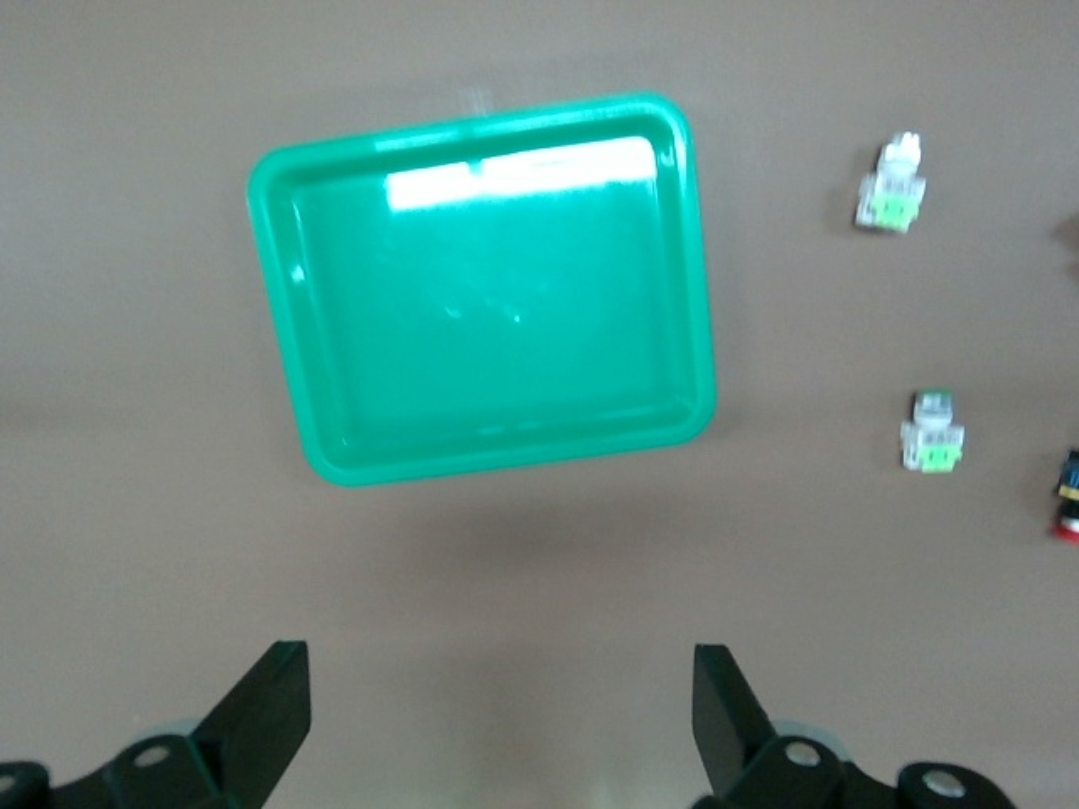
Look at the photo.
(1) Can you estimate how wide the green tray actually is? Use inches.
Solution: 13.0 in
